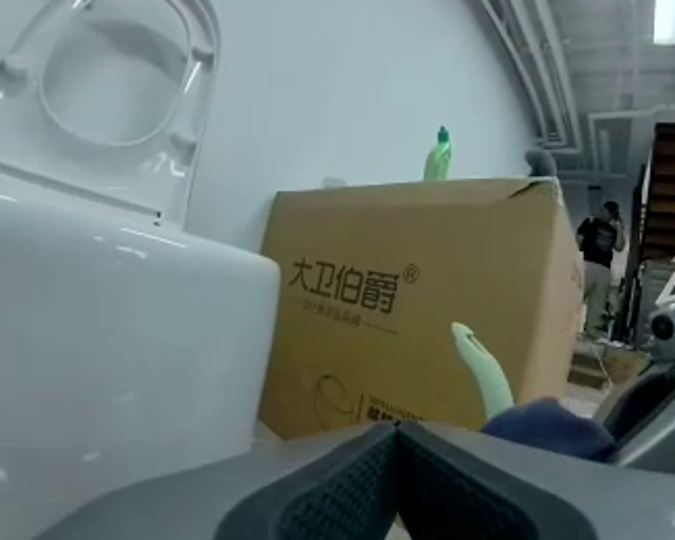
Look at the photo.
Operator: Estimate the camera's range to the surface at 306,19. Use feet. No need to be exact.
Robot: 3ft or so.
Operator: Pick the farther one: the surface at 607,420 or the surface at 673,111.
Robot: The surface at 673,111, by depth.
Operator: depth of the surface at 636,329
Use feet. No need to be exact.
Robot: Estimated at 7ft.
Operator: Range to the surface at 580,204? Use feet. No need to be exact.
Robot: That's 12ft.
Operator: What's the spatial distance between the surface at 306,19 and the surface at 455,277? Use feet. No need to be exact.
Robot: 3ft or so.
